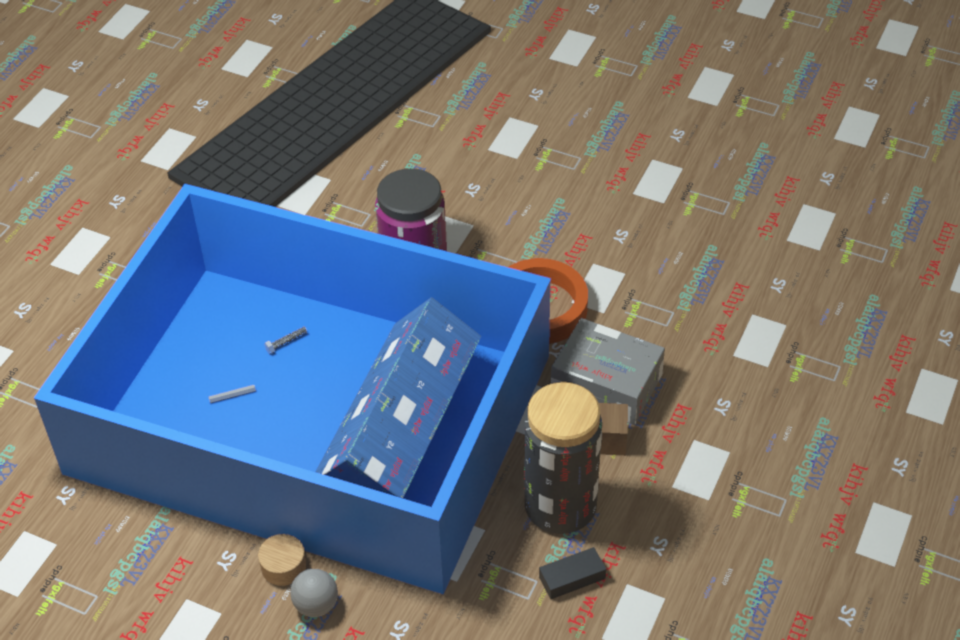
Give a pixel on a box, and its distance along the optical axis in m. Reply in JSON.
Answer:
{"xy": [401, 401], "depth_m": 1.481}

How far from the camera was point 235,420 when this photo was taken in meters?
1.575

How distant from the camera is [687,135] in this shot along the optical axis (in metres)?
1.845

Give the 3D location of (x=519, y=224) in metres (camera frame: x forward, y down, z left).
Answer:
(1.753, -0.106, -0.044)

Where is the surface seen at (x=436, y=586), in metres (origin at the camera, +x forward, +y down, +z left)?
(1.435, 0.243, 0.040)

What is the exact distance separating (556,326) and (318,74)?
497mm

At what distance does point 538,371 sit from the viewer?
5.230ft

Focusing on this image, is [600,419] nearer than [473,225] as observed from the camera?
Yes

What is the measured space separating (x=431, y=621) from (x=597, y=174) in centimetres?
60.8

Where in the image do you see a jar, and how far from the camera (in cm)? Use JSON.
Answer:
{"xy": [562, 457], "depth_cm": 138.5}

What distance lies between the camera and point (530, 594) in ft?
4.725

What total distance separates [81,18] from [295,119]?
1.197 ft

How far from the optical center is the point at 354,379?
160.7 centimetres

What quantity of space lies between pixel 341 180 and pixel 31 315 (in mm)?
377

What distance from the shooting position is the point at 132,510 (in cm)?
150.9

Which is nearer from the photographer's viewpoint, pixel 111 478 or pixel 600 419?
pixel 600 419

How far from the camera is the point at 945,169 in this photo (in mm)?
1800

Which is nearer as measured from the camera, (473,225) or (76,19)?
(473,225)

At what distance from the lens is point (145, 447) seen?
144.1cm
